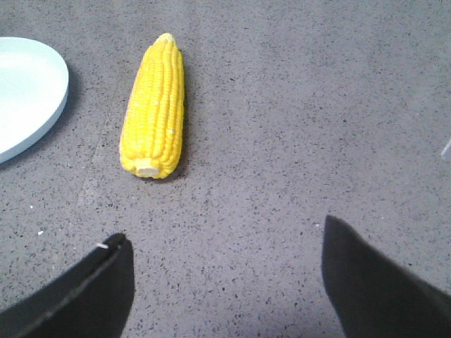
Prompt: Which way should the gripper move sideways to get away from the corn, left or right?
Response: right

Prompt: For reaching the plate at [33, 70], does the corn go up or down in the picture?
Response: up

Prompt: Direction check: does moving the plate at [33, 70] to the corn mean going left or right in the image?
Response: right

